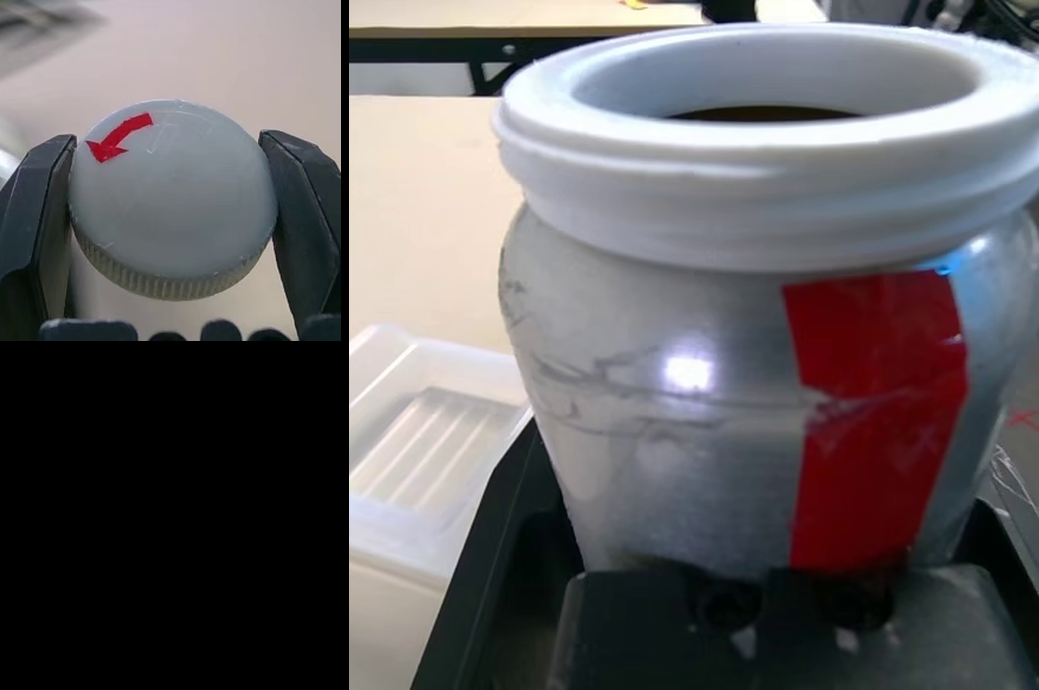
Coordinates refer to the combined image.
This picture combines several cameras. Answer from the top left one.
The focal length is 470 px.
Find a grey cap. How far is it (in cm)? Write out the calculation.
Pixel: (171, 197)
Edges: (69, 205), (274, 196)
Span in pixels = √((274 - 69)² + (205 - 196)²) = 205 px
Physical span ≈ 4.9 cm
Depth = focal length · physical span / span in pixels = 470 · 4.9 / 205 = 11.2 cm
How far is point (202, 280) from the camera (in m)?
0.100
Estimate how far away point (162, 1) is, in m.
0.754
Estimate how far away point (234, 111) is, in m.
0.508
